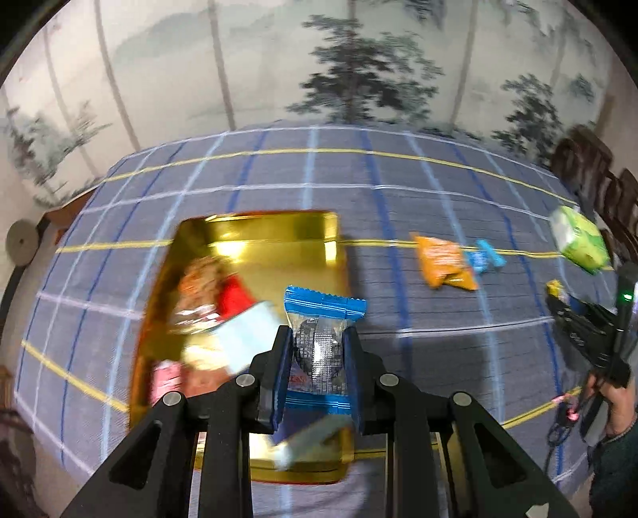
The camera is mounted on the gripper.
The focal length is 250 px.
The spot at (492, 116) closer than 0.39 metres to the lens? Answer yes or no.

no

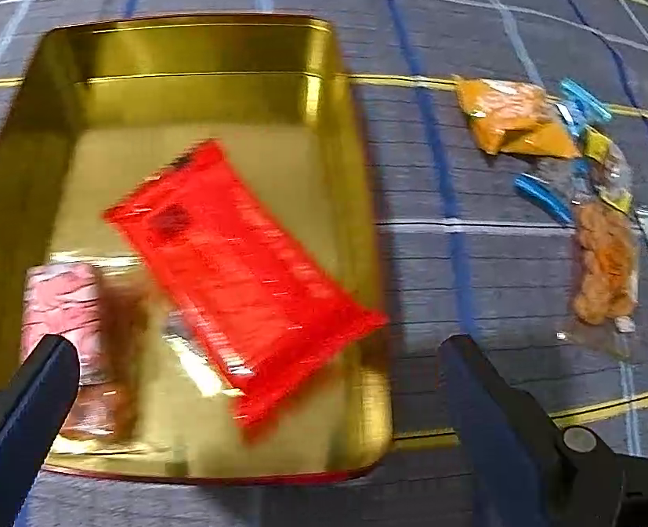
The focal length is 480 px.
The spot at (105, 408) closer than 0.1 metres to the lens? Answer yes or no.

no

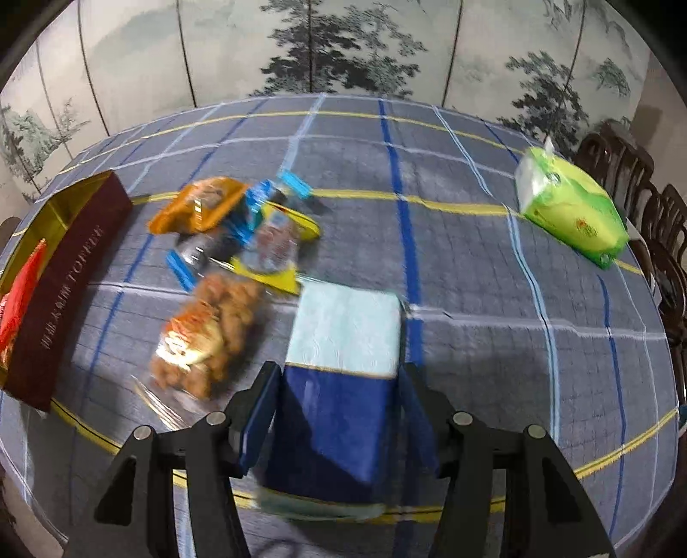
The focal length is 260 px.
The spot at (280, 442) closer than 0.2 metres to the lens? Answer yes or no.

yes

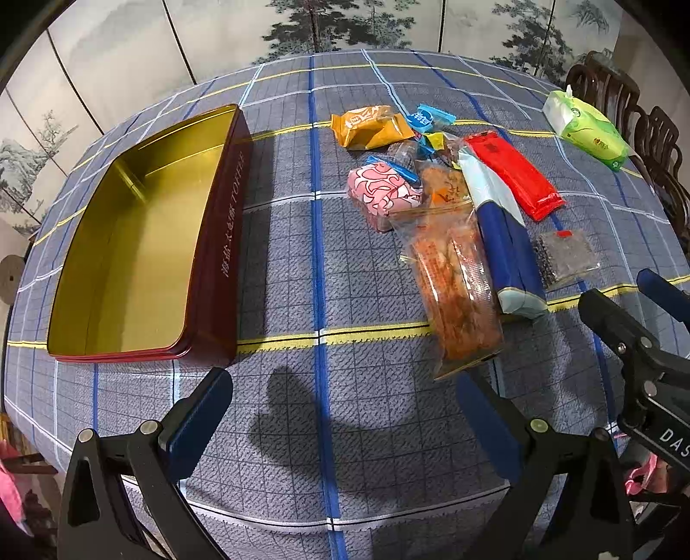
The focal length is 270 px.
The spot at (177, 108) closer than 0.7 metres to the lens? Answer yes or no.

yes

